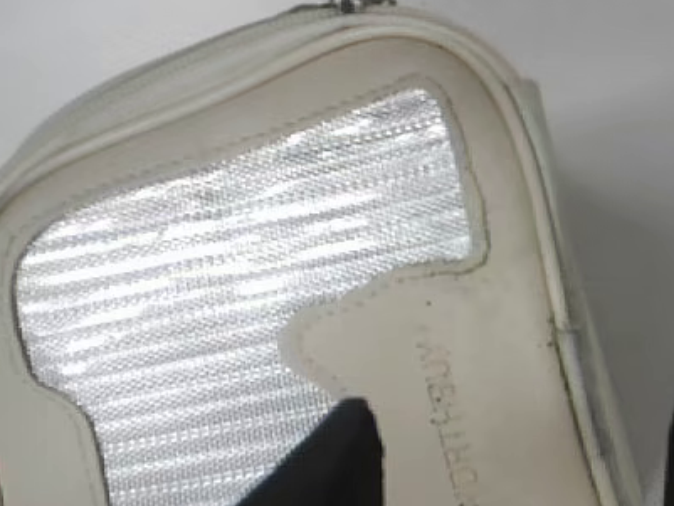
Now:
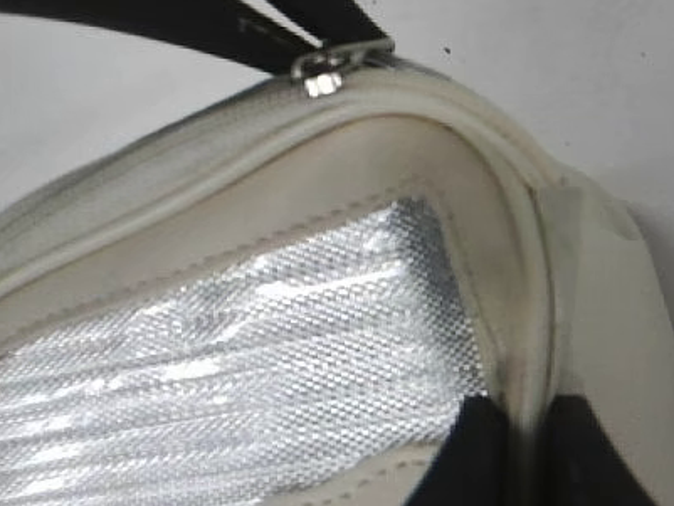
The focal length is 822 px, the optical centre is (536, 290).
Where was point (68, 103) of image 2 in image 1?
[34, 40]
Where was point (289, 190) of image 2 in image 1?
[329, 78]
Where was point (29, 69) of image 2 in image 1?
out of view
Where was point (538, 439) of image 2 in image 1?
on the gripper
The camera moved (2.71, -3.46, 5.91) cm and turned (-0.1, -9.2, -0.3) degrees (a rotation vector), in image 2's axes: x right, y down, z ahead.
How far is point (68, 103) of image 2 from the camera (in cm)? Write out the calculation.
Match in image 1: (34, 40)
Lens distortion: small
Without the rotation = (34, 40) rotated by (0.1, 9.2, 0.3) degrees = (201, 56)
Shift in x = 201 - 68 = 133 px
Pixels from centre = 201 - 536 = -335 px
Depth = (focal length × move right - pixels from centre × move ahead) / shift = (822 × 2.71 - (-335) × 5.91) / 133 = (2227.62 - (-1979.85)) / 133 = 4207.47 / 133 = 31.6 cm
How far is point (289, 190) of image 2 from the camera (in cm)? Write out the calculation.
Match in image 1: (329, 78)
Lens distortion: small
Without the rotation = (329, 78) rotated by (0.1, 9.2, 0.3) degrees = (466, 81)
Shift in x = 466 - 289 = 177 px
Pixels from centre = 466 - 536 = -70 px
Depth = (focal length × move right - pixels from centre × move ahead) / shift = (822 × 2.71 - (-70) × 5.91) / 177 = (2227.62 - (-413.7)) / 177 = 2641.32 / 177 = 14.9 cm
